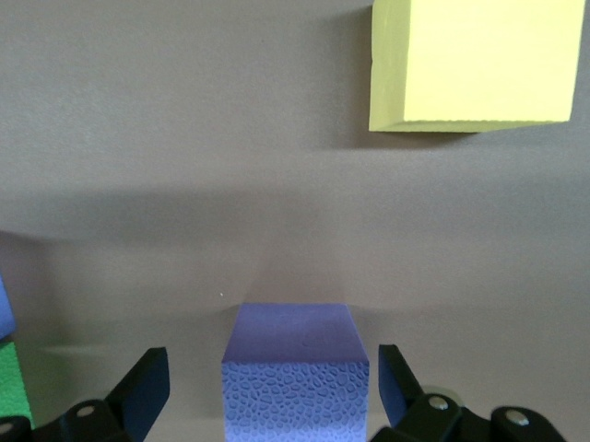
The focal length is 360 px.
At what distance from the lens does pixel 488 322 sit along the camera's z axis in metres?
0.205

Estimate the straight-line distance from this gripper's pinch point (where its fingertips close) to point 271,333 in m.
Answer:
0.009

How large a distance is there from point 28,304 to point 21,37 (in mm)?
140

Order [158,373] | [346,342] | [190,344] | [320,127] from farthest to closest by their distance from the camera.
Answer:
1. [190,344]
2. [320,127]
3. [346,342]
4. [158,373]

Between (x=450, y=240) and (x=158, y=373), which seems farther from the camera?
(x=450, y=240)

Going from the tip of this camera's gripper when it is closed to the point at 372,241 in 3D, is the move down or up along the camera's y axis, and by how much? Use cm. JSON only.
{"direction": "up", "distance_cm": 4.9}

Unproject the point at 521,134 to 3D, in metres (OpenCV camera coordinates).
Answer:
(0.119, -0.046, 0.187)

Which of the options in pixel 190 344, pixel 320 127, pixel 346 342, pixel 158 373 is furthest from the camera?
pixel 190 344

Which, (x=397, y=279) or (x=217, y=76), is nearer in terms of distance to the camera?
(x=217, y=76)

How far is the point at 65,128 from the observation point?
182mm

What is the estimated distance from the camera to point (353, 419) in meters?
0.150

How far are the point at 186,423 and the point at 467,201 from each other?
0.208m

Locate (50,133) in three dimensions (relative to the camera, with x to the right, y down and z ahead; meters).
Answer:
(-0.128, -0.046, 0.183)

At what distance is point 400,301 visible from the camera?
0.203 m

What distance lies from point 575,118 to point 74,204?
0.886 feet

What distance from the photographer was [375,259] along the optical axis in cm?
19.8

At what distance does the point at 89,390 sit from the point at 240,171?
0.158 meters

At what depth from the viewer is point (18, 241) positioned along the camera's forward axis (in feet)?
0.630

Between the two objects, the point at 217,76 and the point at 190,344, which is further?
the point at 190,344

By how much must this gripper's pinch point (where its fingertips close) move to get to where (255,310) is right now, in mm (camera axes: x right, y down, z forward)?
(-11, -12, 29)

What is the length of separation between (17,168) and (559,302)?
0.308 m

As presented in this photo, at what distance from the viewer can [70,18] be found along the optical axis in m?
0.174

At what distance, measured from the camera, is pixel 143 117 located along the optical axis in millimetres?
182

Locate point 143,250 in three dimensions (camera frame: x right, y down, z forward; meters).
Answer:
(-0.084, 0.015, 0.194)

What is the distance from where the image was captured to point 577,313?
8.07 inches

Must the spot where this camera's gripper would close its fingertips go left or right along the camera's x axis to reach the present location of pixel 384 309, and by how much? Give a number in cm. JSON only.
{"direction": "right", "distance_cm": 6.1}

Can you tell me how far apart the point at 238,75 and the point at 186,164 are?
0.172ft
